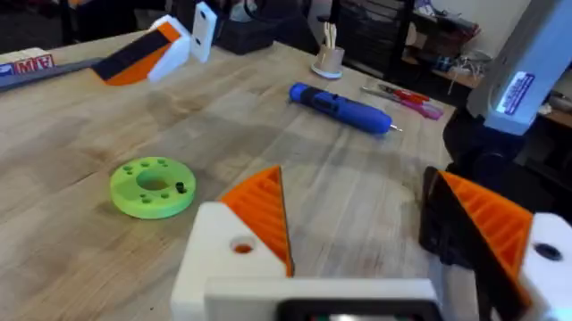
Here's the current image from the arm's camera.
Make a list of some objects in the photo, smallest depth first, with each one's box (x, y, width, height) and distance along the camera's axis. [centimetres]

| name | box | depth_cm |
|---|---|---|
| small black screw | [534, 243, 28, 18] | 8.9 |
| green plastic ring | [110, 157, 86, 62] | 36.9 |
| blue electric screwdriver | [290, 83, 112, 52] | 59.9 |
| pink handled tool | [361, 87, 82, 33] | 76.7 |

